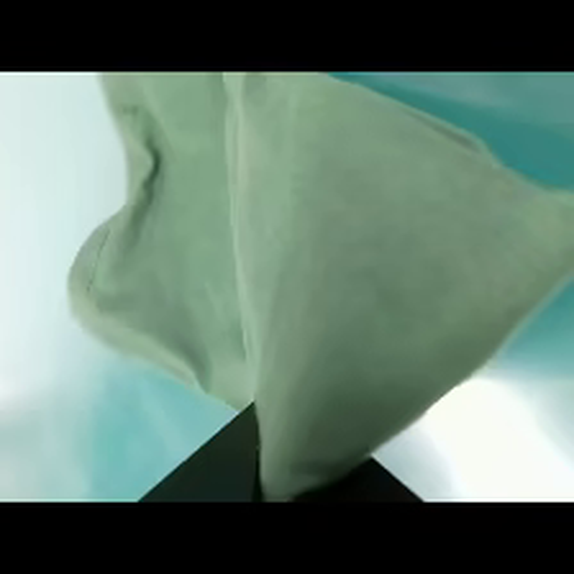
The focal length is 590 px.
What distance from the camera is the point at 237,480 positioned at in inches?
5.36

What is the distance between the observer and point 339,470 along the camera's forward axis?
0.456 feet

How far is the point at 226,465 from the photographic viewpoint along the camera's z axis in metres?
0.142

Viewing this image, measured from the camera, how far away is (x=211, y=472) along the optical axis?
13.9 centimetres
